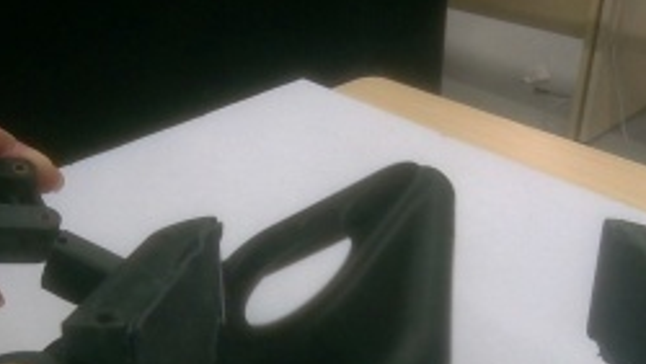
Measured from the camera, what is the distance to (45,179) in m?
0.204

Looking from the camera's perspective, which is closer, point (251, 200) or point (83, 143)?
point (251, 200)

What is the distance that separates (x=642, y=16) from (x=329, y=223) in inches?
64.38

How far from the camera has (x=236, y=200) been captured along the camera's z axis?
1.352 ft

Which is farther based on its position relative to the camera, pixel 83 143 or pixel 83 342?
pixel 83 143

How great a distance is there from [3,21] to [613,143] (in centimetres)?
163.0

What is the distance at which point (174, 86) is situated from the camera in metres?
1.240

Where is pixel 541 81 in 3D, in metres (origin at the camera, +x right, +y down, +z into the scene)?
(0.852, -0.391, 2.161)

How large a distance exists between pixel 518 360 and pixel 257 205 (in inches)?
8.28

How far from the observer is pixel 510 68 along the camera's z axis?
2.308 m

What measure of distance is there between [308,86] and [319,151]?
0.142 meters

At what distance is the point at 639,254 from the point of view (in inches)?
3.33

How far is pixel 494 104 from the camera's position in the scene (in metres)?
2.042

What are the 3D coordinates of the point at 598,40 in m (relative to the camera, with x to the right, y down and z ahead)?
(0.784, -0.404, 1.571)

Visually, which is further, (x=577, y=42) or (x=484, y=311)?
(x=577, y=42)

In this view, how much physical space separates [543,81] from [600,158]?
72.56 inches

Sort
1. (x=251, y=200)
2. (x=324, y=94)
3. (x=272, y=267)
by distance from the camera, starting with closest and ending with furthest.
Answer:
(x=272, y=267) < (x=251, y=200) < (x=324, y=94)

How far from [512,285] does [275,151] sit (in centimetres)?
23.4

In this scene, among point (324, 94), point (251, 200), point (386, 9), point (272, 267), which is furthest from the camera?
point (386, 9)

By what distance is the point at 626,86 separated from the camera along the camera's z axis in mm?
1708

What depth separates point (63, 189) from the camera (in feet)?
1.461

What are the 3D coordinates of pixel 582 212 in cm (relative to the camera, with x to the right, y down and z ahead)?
(17.3, 2.1, 36.2)

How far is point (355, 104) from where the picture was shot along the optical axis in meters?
0.538
